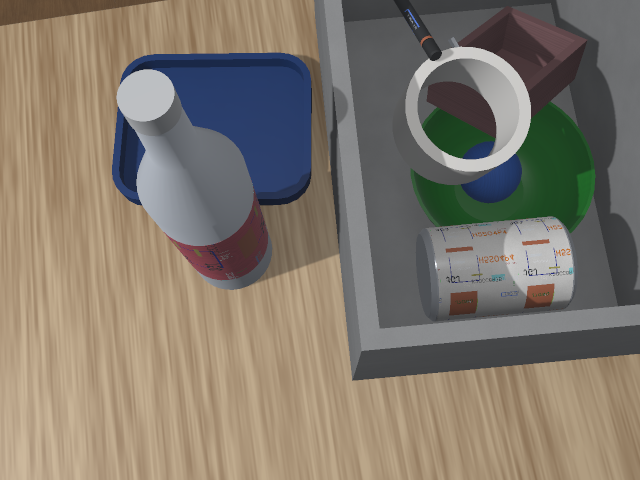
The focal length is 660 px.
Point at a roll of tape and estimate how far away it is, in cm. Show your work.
Position in the image: (493, 90)
Endpoints: (401, 153), (518, 75)
Span in pixels = sqrt((518 - 401)^2 + (153 - 75)^2) = 141 px
Physical span: about 10.2 cm
Depth = focal length * physical span / span in pixels = 660 * 10.2 / 141 = 47.7 cm
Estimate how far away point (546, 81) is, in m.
0.556
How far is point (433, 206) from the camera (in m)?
0.612
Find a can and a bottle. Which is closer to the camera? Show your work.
Can: at (495, 268), depth: about 48.8 cm
Bottle: at (195, 185), depth: about 41.1 cm
Compare the depths: 41.1 < 48.8
Answer: bottle
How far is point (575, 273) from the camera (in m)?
0.490
